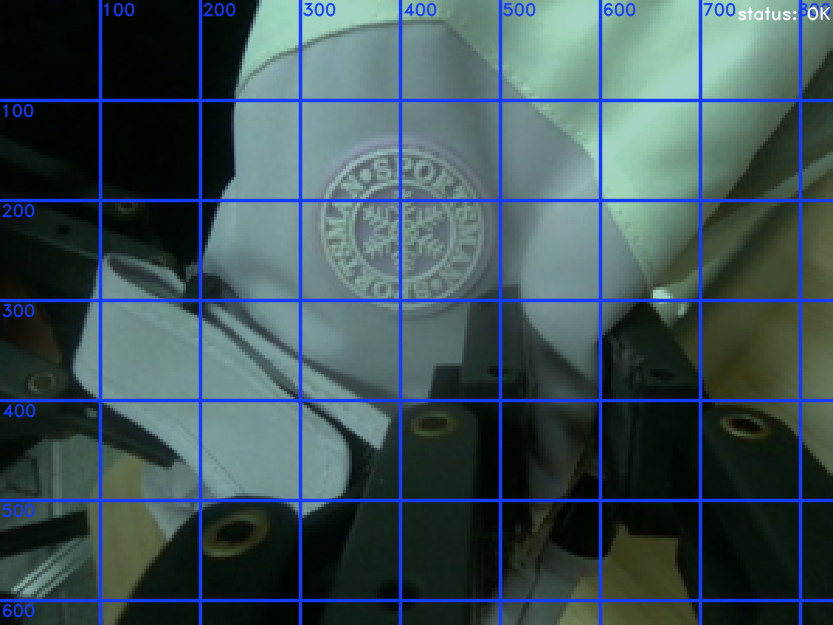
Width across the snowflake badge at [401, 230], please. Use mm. 27
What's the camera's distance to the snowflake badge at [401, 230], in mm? 92
